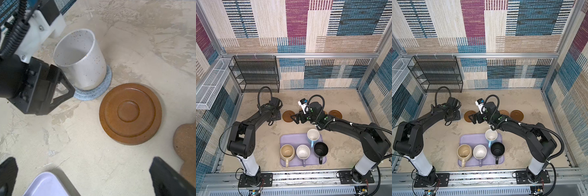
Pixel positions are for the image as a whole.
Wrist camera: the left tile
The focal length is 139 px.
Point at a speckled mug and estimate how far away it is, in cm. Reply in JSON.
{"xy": [81, 61], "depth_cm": 23.3}
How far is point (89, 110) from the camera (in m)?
0.30
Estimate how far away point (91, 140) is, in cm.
26.5
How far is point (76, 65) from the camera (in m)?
0.24
